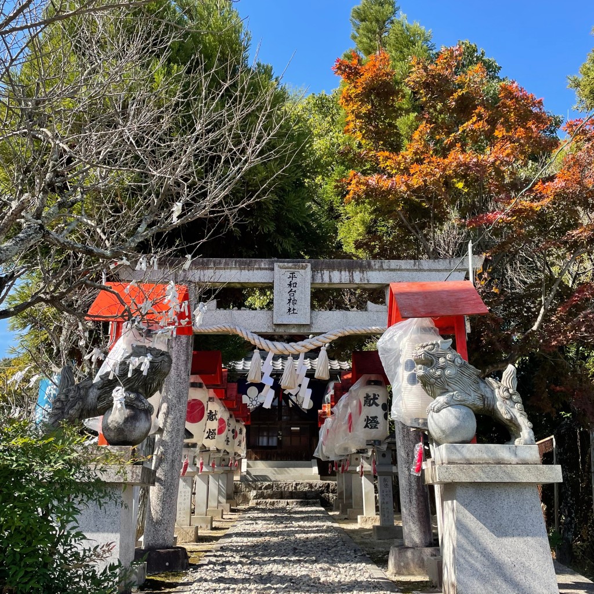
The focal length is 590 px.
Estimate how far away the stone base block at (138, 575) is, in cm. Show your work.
Opposite edges: (139, 563), (138, 586)
True size ≈ 26.7 cm
Apparent size = √((139 - 138)² + (586 - 563)²) = 23 px
Depth = focal length · true size / apparent size = 590 · 26.7 / 23 = 684.9 cm
